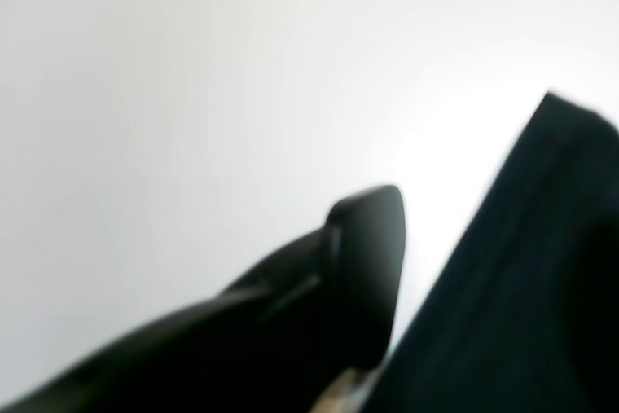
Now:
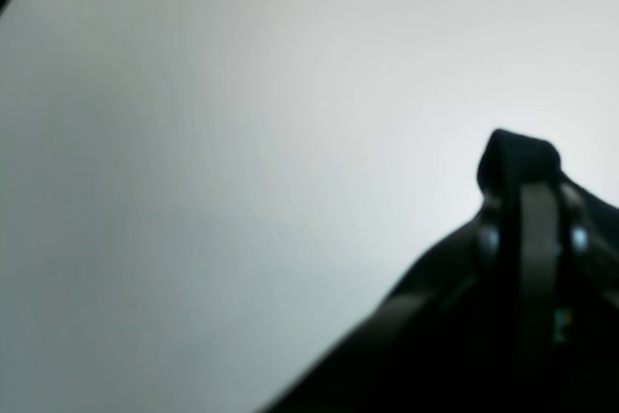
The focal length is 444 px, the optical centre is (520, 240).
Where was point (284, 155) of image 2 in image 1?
[59, 266]
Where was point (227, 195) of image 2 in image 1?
out of view
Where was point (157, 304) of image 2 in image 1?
out of view
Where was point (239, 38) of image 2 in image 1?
[15, 30]
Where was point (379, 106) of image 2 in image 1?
[244, 188]
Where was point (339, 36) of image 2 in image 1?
[196, 47]
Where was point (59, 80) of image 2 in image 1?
out of view
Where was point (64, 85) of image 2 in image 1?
out of view
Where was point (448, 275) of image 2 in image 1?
on the gripper
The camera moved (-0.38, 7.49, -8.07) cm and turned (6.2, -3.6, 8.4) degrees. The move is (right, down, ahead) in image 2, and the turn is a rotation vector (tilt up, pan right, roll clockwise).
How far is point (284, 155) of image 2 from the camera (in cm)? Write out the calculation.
In image 1: (59, 266)
Lens distortion: too large to triangulate
Depth by eye ≈ 19.9 cm
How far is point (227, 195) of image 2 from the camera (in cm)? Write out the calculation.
In image 1: out of view, so can't triangulate
Depth by eye ≈ 19.0 cm
